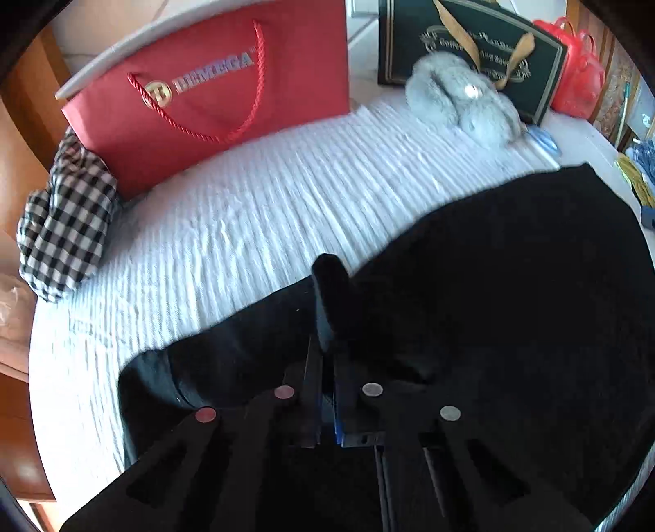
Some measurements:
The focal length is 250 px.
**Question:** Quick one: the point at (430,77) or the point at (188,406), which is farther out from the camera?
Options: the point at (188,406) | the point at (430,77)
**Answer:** the point at (430,77)

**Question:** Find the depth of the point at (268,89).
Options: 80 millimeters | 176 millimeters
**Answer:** 176 millimeters

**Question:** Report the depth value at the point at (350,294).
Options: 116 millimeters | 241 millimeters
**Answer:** 116 millimeters

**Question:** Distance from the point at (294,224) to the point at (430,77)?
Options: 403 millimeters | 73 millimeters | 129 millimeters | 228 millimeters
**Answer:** 228 millimeters

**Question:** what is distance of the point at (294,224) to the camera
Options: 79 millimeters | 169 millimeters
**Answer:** 169 millimeters

